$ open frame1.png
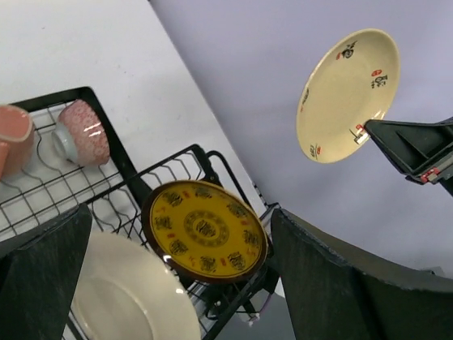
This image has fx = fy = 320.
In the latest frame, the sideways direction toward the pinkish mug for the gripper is left.
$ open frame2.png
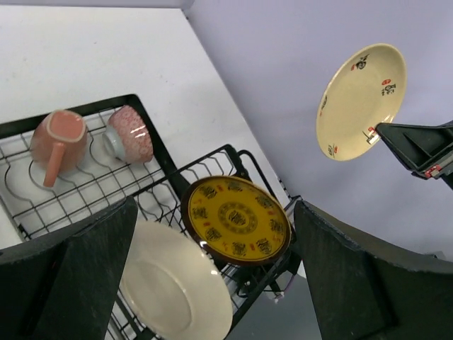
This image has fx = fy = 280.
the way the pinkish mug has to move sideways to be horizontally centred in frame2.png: right.
